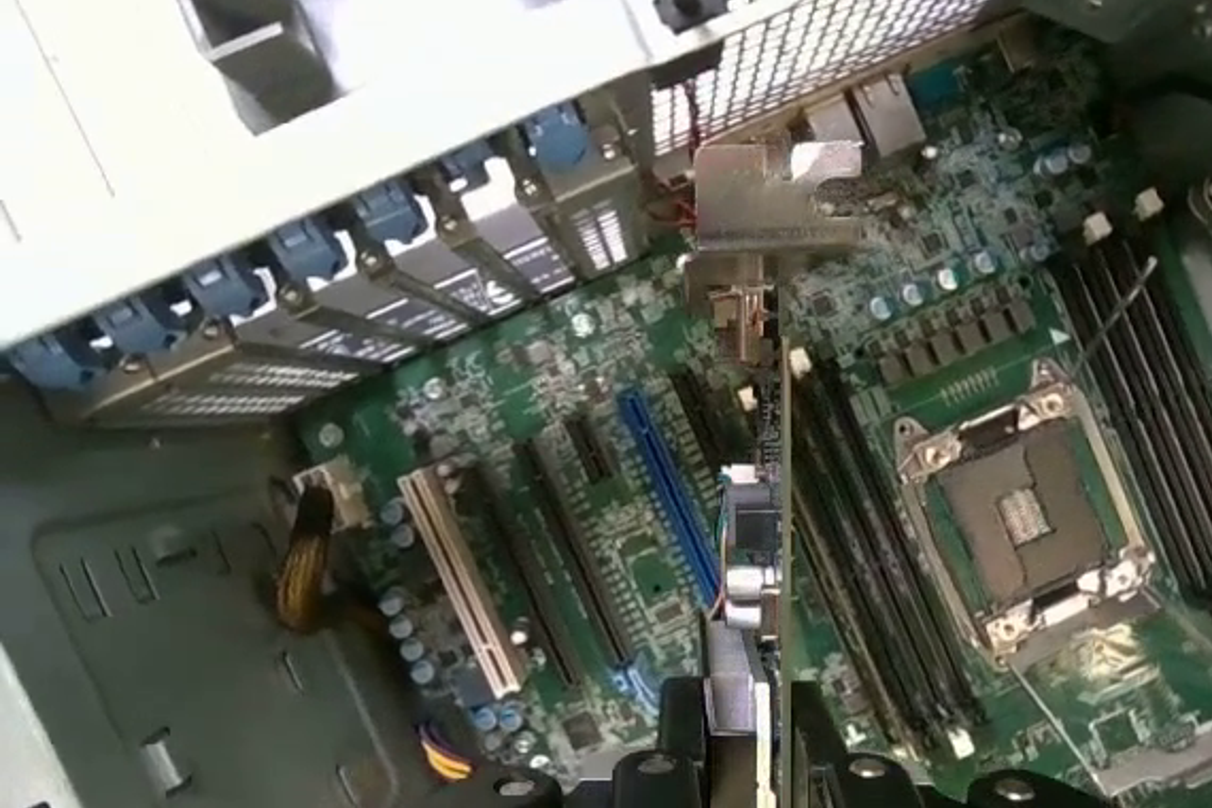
**Is it true that the CPU socket is anywhere but the right half of the image?**
no

**The CPU socket lands on which side, right or left, if the image is flipped top-to-bottom?**
right

